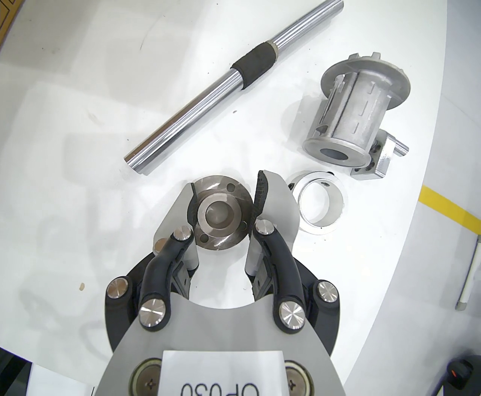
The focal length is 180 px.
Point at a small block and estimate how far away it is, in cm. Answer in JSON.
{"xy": [380, 161], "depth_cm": 13.2}
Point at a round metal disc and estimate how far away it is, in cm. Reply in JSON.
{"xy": [221, 212], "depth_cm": 10.6}
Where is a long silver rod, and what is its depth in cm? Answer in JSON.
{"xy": [233, 86], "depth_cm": 12.8}
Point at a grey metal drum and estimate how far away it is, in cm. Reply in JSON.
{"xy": [352, 119], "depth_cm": 10.8}
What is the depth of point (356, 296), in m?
0.16
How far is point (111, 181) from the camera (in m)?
0.13
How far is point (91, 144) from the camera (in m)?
0.13
